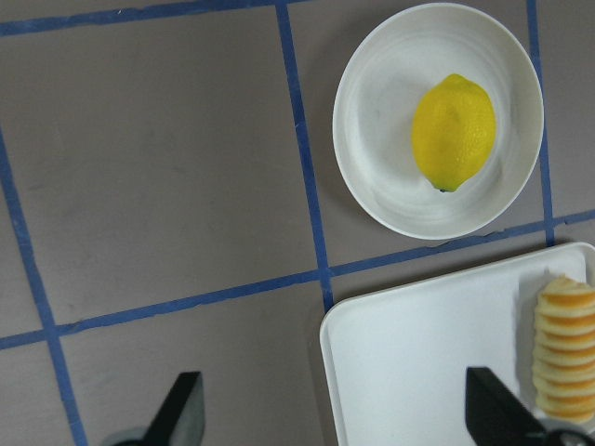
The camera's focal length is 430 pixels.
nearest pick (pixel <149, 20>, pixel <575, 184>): pixel <149, 20>
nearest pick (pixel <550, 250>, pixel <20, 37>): pixel <20, 37>
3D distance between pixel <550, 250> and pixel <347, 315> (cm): 21.9
